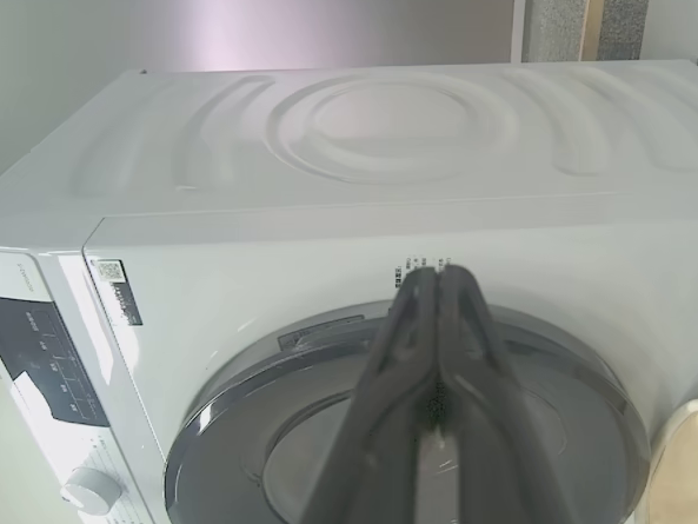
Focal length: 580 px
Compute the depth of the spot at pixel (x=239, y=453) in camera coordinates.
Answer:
Around 56.9 centimeters.
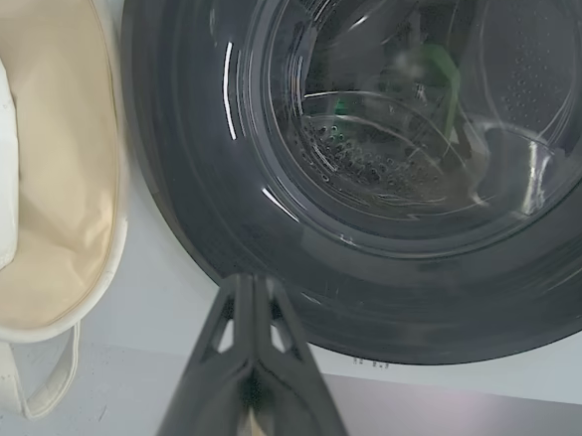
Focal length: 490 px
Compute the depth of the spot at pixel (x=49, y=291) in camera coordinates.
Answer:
Around 33.9 centimeters.
